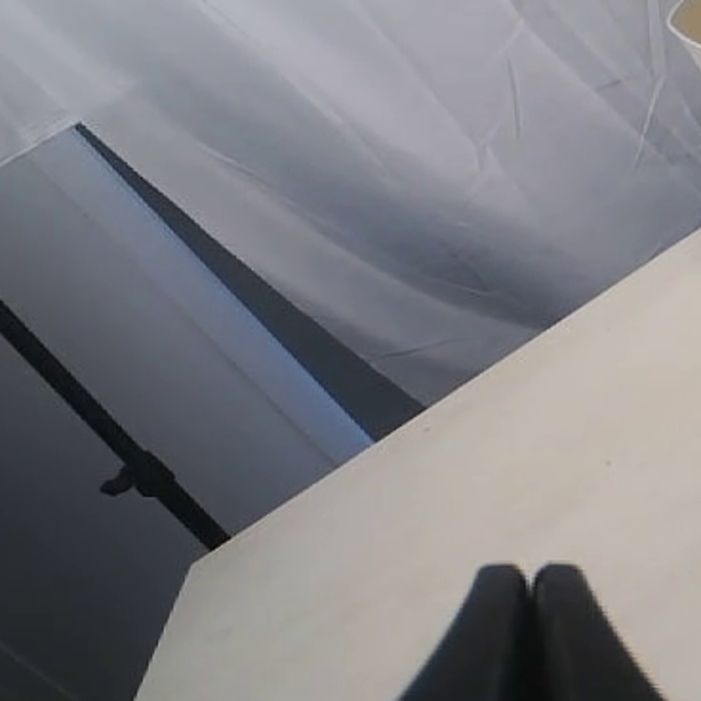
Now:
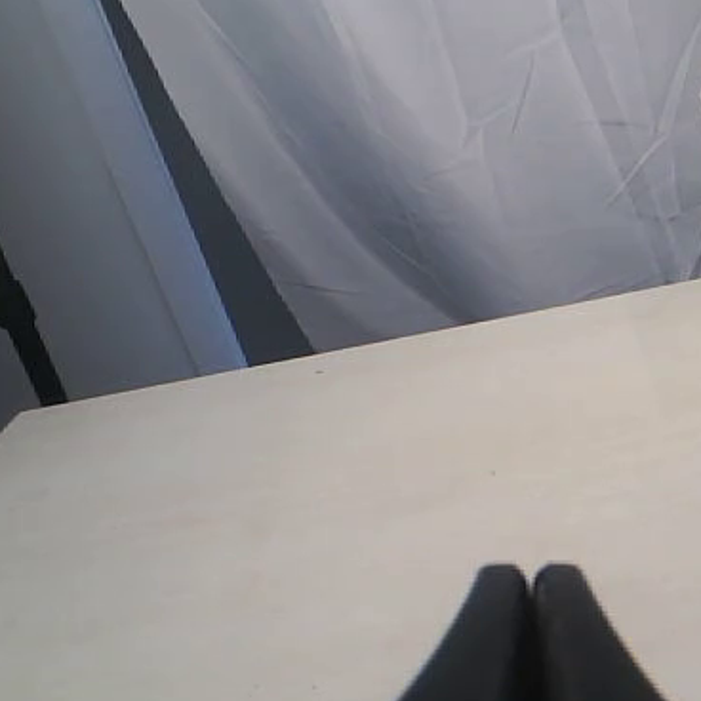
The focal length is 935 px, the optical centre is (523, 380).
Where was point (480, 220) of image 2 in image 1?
[523, 228]
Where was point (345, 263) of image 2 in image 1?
[421, 318]
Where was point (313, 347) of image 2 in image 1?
[423, 405]
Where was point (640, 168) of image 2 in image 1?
[652, 115]
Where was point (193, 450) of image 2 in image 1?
[340, 542]
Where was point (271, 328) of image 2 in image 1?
[382, 403]
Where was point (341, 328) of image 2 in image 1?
[443, 378]
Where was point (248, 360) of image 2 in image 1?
[373, 439]
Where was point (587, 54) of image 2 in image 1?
[557, 32]
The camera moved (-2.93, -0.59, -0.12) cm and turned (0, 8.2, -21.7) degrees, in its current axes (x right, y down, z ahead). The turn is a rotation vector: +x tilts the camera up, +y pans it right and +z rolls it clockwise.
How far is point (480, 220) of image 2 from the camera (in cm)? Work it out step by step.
In image 1: (523, 228)
Lens distortion: small
Corrected for the turn = (523, 228) rotated by (0, -8.2, 21.7) degrees = (448, 213)
Parallax in x = 448 − 480 = -32 px
Pixels from centre = 448 − 523 = -75 px
Depth = (focal length × move right − pixels from centre × move ahead) / parallax = (935 × (-2.93) − (-75) × (-0.12)) / (-32) = (-2739.55 − 9) / (-32) = -2748.55 / (-32) = 85.9 cm
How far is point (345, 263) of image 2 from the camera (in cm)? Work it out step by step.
In image 1: (421, 318)
Lens distortion: small
Corrected for the turn = (421, 318) rotated by (0, -8.2, 21.7) degrees = (317, 257)
Parallax in x = 317 − 345 = -28 px
Pixels from centre = 317 − 523 = -206 px
Depth = (focal length × move right − pixels from centre × move ahead) / parallax = (935 × (-2.93) − (-206) × (-0.12)) / (-28) = (-2739.55 − 24.72) / (-28) = -2764.27 / (-28) = 98.7 cm
